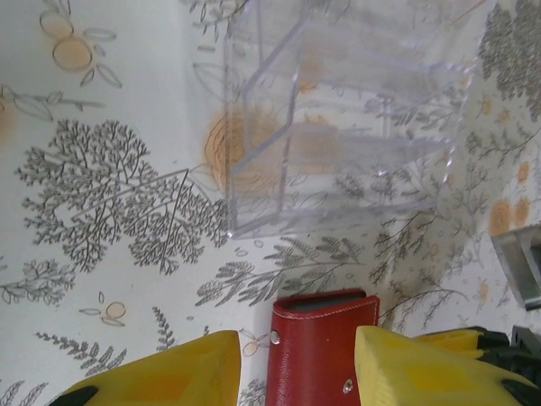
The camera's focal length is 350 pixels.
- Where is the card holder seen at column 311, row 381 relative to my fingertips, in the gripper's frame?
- right: 9 mm, down: 93 mm, forward: 65 mm
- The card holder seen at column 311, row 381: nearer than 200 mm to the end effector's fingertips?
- yes
